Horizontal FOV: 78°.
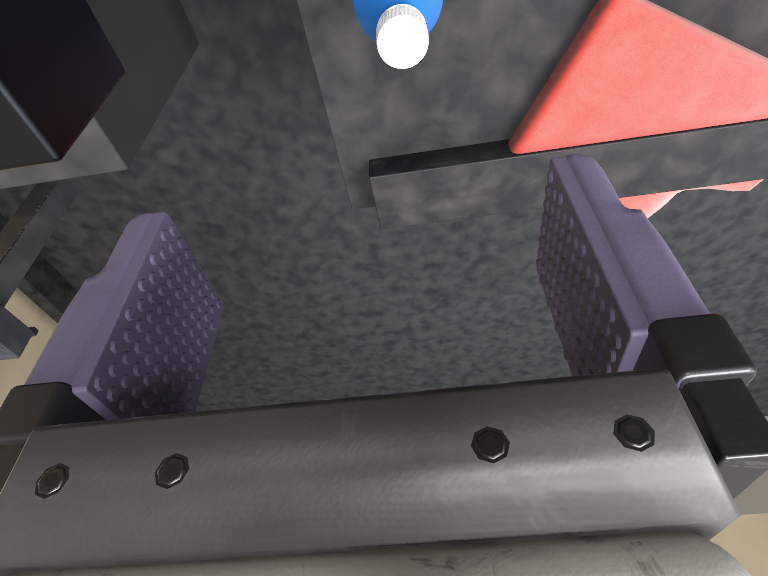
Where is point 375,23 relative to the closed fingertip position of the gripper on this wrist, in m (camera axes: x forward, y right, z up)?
(0.187, 0.000, 0.164)

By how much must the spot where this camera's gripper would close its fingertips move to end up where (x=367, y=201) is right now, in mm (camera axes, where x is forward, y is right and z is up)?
(553, -18, 111)

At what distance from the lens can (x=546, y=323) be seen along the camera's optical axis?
72.97 inches

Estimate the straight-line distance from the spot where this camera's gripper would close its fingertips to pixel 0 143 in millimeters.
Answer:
109

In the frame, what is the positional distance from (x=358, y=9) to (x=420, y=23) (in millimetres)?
76

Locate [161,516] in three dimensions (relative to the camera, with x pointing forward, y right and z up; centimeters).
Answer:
(6.1, -2.9, -2.9)

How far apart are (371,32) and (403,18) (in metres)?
0.064

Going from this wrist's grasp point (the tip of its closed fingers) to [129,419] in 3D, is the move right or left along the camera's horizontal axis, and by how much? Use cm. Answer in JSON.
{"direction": "left", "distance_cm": 3.3}

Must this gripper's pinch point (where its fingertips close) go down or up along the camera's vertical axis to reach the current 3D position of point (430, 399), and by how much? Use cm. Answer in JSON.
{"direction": "down", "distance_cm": 2.9}

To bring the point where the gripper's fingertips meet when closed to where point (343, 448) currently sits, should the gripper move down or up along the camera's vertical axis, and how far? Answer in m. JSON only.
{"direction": "down", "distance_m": 0.034}

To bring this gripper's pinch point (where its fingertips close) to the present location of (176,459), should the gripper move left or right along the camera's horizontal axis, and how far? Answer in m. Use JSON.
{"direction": "left", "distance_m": 0.023}

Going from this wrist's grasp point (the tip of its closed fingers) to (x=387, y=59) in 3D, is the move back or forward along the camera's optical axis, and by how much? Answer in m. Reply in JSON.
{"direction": "forward", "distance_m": 0.168}

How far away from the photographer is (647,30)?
48.3cm

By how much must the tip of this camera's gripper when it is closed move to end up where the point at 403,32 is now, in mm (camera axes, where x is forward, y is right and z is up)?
(156, 17, 141)

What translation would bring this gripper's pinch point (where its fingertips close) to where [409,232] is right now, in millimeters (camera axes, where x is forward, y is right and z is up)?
(1351, 85, 160)

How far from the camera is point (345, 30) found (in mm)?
510

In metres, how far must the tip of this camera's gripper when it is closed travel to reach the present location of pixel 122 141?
0.441

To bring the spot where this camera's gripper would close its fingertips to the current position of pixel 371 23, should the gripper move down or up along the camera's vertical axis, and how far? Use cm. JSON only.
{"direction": "up", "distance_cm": 16.7}

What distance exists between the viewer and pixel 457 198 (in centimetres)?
63.3

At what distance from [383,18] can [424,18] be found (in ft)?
0.130
